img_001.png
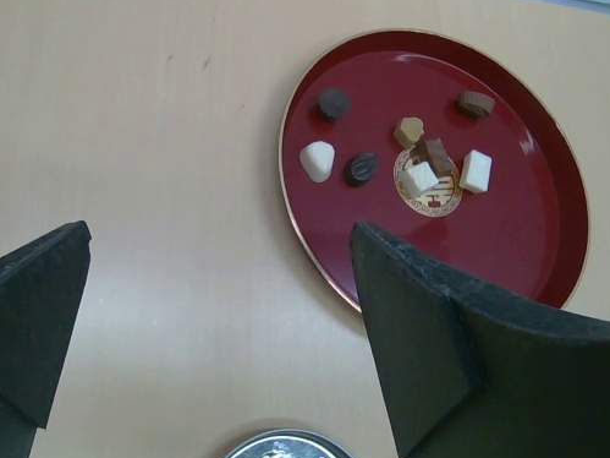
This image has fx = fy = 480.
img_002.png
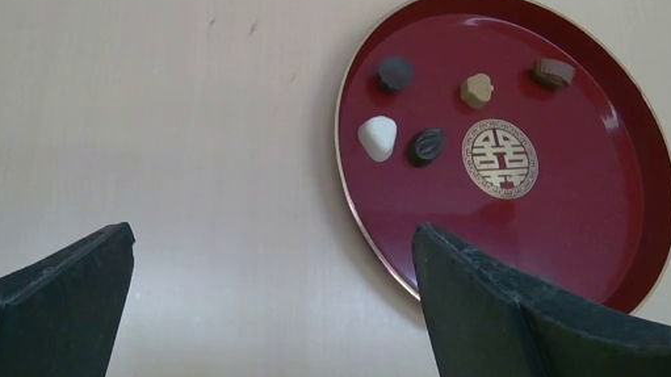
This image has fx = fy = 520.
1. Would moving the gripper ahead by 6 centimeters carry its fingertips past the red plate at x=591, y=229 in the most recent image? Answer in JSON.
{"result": false}
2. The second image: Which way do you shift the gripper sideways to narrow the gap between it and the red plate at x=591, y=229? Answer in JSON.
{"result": "right"}
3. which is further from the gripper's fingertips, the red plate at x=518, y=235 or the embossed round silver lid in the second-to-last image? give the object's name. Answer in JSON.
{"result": "red plate"}
